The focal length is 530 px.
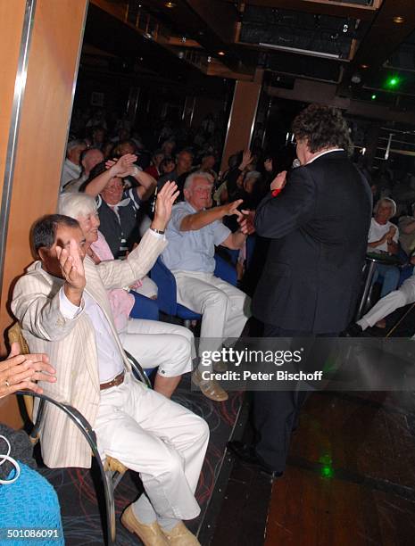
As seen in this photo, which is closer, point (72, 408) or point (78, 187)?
point (72, 408)

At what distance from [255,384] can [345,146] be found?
1.82 meters

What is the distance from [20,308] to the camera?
6.23ft

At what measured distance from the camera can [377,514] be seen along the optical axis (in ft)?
8.39

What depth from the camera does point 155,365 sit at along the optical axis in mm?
2717

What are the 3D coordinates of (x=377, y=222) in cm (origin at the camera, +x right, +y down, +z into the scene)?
(191, -57, 599)

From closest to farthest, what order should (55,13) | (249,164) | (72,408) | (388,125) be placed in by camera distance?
(72,408) → (55,13) → (249,164) → (388,125)

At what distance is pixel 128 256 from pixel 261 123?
829 centimetres

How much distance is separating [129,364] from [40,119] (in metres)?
1.09

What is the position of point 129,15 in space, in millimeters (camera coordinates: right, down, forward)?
(-982, -3256, 6715)

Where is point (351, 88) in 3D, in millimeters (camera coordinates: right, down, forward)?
(2566, -3292, 9484)

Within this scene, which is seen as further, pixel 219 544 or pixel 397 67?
pixel 397 67

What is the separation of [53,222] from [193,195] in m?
1.98

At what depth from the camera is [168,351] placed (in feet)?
8.80

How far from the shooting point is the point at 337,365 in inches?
172

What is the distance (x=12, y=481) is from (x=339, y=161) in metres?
1.89

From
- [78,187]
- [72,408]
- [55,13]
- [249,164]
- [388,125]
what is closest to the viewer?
[72,408]

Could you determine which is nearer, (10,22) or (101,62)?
(10,22)

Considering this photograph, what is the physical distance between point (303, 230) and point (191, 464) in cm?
114

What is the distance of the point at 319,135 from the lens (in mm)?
2457

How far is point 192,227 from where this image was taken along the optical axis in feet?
11.8

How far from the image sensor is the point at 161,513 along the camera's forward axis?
200 centimetres

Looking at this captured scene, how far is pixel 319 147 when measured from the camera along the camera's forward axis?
8.13 feet
